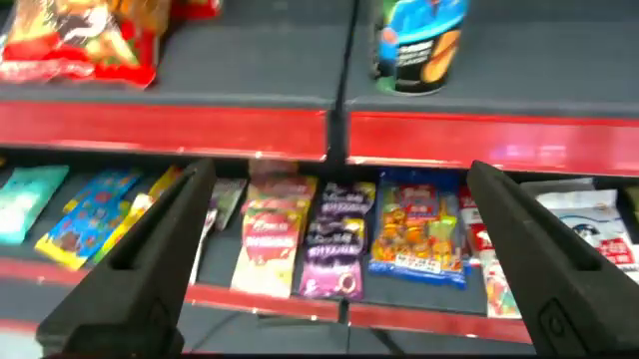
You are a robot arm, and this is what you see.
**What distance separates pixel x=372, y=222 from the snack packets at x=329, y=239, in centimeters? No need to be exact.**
Roughly 9cm

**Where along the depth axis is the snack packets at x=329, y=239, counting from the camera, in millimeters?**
Roughly 626mm

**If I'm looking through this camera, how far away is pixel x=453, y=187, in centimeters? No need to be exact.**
Roughly 66cm

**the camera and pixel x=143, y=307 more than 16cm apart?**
No

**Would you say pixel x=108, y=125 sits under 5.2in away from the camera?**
No

